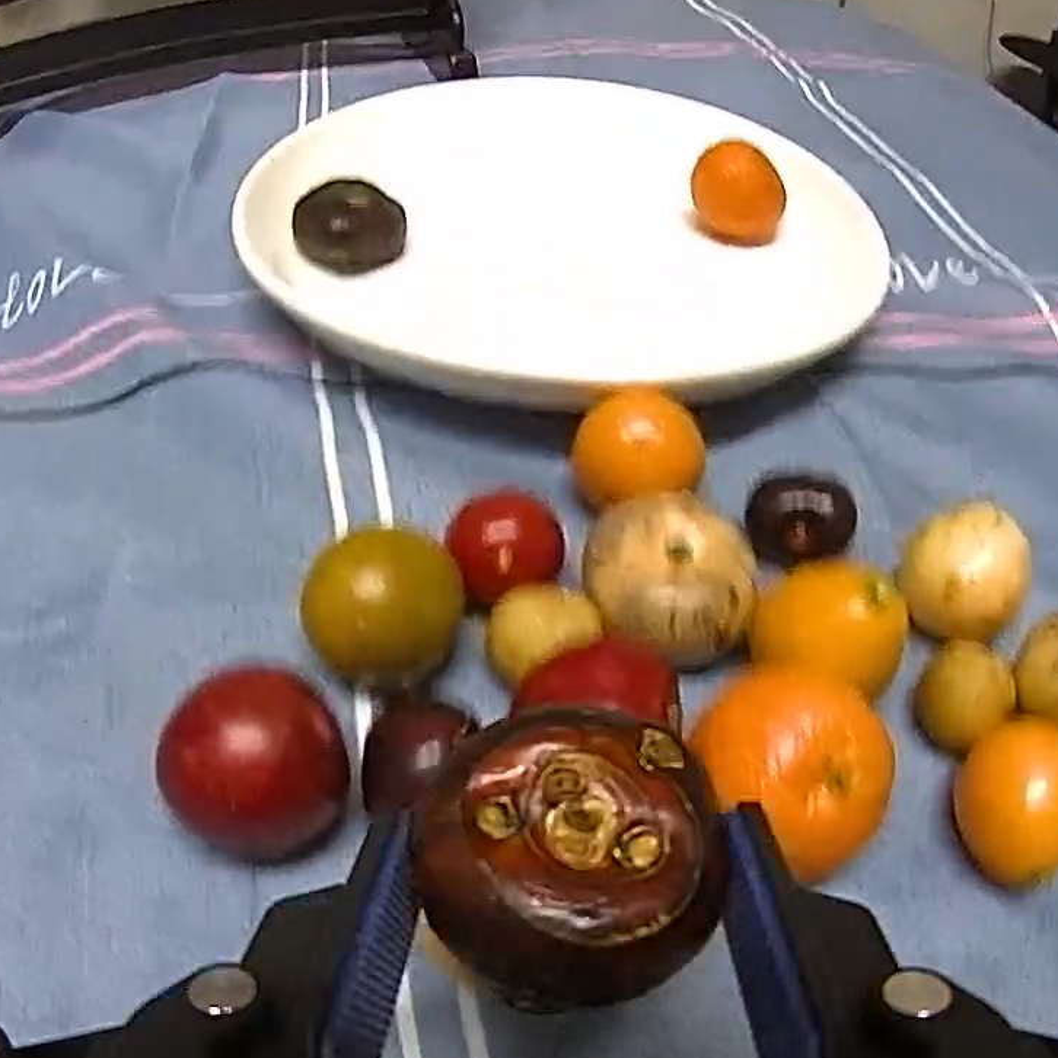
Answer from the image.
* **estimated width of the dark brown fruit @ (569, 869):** 3.9 centimeters
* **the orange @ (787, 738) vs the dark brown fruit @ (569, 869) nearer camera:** the dark brown fruit
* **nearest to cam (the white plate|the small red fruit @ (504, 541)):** the small red fruit
